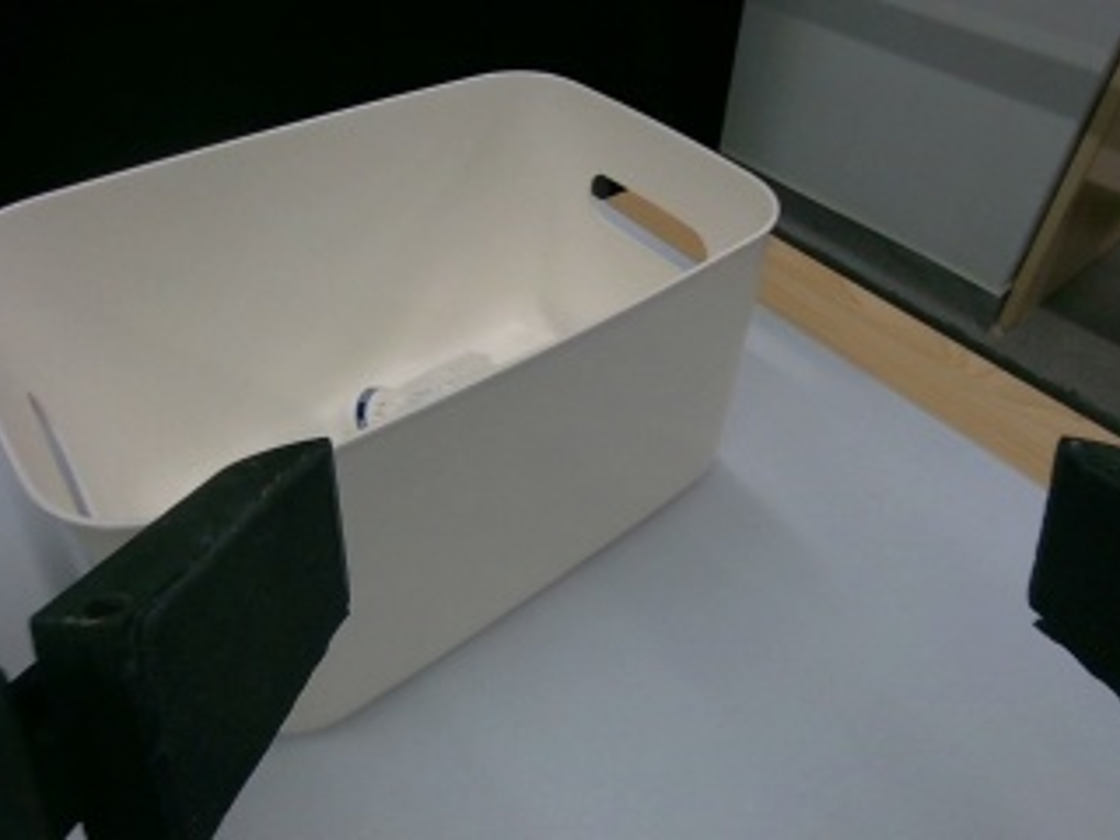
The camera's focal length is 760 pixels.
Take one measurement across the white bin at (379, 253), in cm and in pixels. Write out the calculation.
Real size: about 22.1 cm
Edges: (264, 133), (551, 580)
Apparent size = sqrt((551 - 264)^2 + (580 - 133)^2) = 531 px
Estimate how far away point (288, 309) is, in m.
0.36
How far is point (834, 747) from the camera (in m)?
0.29
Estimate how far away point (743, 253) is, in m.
0.27
